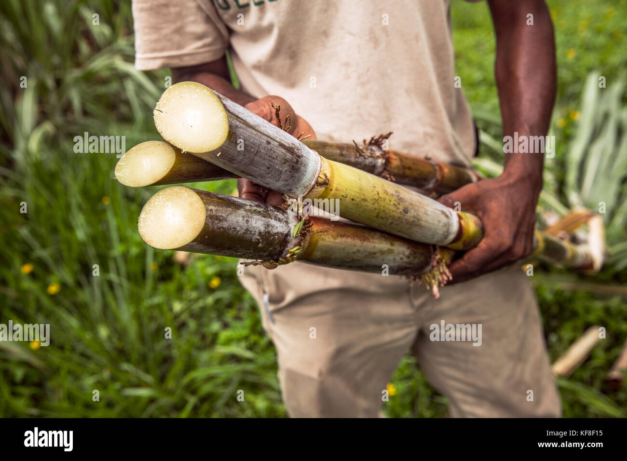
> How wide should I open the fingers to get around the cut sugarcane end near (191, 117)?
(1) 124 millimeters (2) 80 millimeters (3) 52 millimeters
3
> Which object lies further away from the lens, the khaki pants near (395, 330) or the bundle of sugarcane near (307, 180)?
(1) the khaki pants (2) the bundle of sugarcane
1
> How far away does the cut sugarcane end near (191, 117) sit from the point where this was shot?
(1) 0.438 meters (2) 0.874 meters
1
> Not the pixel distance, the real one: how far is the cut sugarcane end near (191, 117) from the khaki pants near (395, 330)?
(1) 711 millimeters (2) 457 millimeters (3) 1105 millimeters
2
